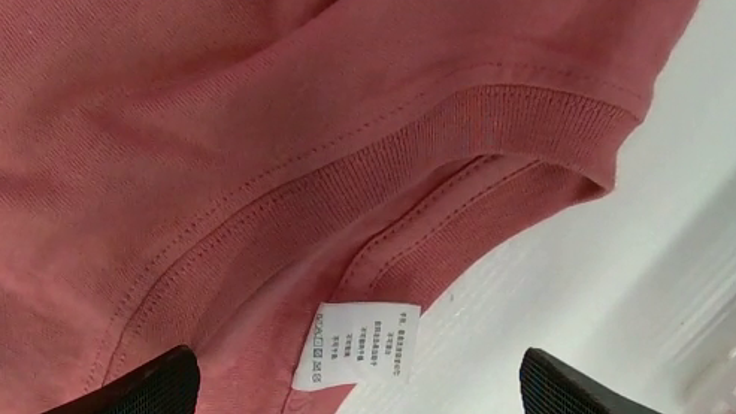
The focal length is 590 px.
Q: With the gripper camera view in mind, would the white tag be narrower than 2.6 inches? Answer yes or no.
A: yes
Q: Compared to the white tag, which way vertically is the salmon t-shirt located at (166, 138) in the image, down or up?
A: up
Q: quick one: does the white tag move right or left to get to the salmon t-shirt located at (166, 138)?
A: left
